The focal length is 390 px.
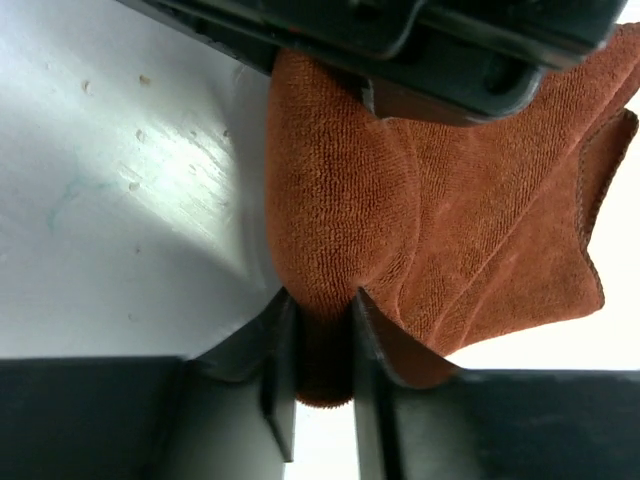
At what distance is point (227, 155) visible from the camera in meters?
0.134

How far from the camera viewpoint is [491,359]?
23.9cm

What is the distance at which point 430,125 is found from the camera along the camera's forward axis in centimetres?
15.2

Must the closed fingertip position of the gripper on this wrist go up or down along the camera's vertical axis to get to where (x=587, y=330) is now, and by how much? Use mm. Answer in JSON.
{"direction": "down", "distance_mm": 45}

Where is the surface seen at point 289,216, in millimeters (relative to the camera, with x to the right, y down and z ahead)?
(-11, -9, 117)

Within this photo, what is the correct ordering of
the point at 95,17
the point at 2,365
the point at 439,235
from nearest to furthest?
the point at 2,365 < the point at 95,17 < the point at 439,235

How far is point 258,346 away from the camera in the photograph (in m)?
0.087

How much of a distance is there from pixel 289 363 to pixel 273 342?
0.019 meters

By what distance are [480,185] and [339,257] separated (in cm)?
8.9

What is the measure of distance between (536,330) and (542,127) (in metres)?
0.142

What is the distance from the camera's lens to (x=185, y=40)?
0.392 feet

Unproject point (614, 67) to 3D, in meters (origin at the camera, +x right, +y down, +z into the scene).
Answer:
(0.124, -0.077, 0.168)

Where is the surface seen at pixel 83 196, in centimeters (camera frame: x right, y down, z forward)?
(-7.3, -1.5, 11.7)

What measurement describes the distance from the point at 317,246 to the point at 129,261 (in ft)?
0.205

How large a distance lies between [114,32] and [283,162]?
60 millimetres

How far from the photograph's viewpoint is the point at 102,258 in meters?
0.123

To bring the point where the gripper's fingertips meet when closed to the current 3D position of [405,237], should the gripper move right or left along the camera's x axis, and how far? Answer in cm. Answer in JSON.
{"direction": "right", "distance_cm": 2.9}

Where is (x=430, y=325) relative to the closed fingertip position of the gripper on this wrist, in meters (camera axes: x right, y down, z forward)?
(0.048, 0.018, 0.029)

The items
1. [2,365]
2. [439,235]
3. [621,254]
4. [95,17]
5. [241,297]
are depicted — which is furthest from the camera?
[621,254]

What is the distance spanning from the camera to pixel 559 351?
27.7 cm

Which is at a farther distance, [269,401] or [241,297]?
[241,297]

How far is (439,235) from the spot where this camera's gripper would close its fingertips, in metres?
0.059

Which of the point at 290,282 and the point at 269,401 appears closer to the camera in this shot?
the point at 269,401

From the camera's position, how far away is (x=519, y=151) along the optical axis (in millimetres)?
173

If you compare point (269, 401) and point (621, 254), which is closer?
point (269, 401)

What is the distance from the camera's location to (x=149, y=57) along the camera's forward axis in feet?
0.381

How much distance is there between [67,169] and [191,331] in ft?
0.219
